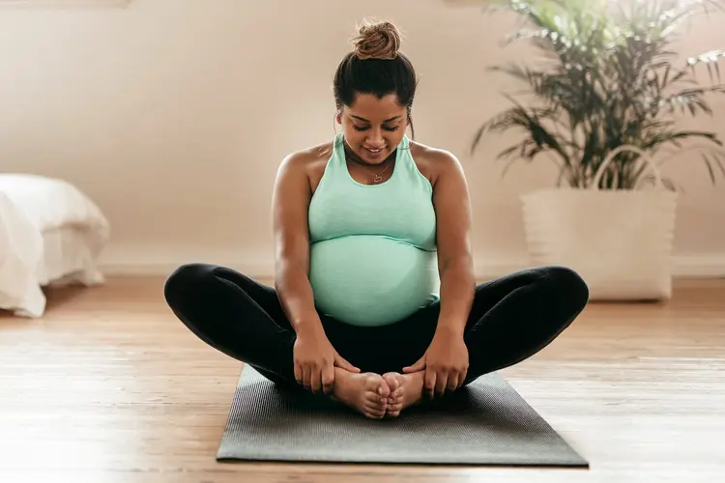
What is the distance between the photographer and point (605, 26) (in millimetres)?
2801

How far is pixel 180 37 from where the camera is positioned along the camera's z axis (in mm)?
3293

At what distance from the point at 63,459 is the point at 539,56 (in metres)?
2.54

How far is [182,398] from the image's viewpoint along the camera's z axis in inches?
61.6

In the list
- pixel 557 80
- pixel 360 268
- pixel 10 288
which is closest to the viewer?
pixel 360 268

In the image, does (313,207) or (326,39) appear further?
(326,39)

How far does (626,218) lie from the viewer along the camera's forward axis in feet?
9.06

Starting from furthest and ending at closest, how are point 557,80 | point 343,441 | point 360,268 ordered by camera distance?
point 557,80, point 360,268, point 343,441

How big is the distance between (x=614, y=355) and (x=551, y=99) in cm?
119

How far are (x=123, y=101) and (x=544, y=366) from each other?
212cm

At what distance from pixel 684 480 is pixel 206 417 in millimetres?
740

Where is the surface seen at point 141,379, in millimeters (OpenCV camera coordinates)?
(-437, 273, 1716)

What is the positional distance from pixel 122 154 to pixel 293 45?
0.78m

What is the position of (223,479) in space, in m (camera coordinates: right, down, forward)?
(-0.18, 0.31, 1.12)

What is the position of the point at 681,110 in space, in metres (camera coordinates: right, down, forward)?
(1.17, -0.48, 3.19)

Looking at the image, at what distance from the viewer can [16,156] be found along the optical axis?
3.36m

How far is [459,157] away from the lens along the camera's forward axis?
11.0ft

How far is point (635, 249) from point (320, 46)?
1.40 meters

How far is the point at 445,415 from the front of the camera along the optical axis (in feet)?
4.62

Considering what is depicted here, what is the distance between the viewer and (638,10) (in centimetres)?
279

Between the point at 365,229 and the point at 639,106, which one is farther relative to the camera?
the point at 639,106

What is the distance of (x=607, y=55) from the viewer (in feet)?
9.17

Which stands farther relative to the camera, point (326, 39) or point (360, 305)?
point (326, 39)
